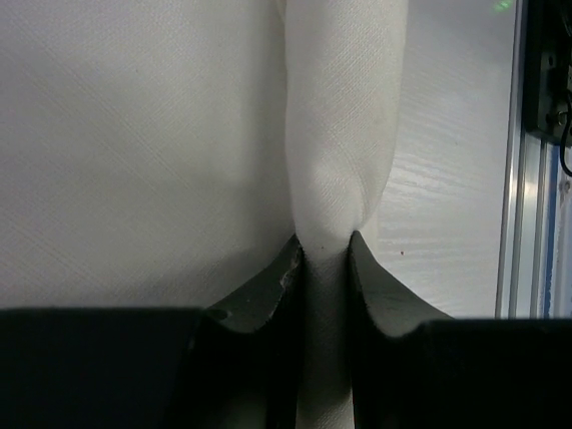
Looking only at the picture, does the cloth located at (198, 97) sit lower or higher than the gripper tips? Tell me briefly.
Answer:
The cloth located at (198, 97) is higher in the picture.
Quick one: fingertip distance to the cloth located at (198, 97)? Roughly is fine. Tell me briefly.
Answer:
The cloth located at (198, 97) is located 3 inches from the end effector's fingertips.
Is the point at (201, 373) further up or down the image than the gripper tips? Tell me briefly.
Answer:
In the image, the point at (201, 373) appears further down.
